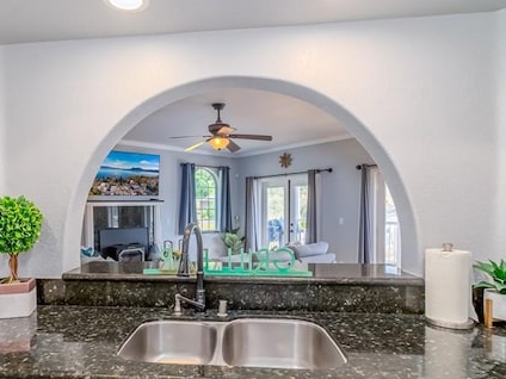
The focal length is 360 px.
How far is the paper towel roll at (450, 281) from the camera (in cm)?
145.9
